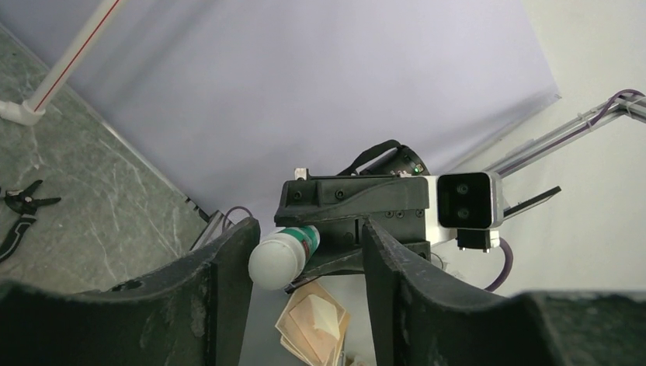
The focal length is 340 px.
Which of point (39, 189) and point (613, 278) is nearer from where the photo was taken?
point (39, 189)

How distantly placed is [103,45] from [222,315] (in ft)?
2.837

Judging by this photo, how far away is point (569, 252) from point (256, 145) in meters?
1.078

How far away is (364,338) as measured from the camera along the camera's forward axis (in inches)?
54.08

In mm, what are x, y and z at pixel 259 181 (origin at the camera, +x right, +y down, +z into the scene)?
(-168, -4, 893)

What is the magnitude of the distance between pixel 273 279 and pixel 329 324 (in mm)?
980

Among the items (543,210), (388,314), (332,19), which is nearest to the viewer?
(388,314)

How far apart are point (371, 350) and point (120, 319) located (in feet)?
5.110

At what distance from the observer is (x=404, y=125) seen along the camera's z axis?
31.90 inches

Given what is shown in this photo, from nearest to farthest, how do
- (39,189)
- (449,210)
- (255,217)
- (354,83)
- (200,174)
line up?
(449,210) < (39,189) < (354,83) < (200,174) < (255,217)

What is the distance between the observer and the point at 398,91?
0.770m

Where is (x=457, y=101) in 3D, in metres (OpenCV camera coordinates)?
(0.315, -0.190, 0.780)

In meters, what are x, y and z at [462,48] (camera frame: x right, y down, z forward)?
(0.303, -0.291, 0.723)

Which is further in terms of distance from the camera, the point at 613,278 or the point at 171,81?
the point at 613,278

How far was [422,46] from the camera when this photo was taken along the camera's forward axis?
72.3 centimetres

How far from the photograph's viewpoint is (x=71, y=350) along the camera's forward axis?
0.147ft

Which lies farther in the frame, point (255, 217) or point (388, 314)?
point (255, 217)

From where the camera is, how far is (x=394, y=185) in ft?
0.728

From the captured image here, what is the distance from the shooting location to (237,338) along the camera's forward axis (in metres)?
0.117

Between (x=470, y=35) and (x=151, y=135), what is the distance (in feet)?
2.578

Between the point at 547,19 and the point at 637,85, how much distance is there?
0.287m

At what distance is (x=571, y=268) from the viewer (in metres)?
1.146

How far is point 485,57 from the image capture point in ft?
2.406
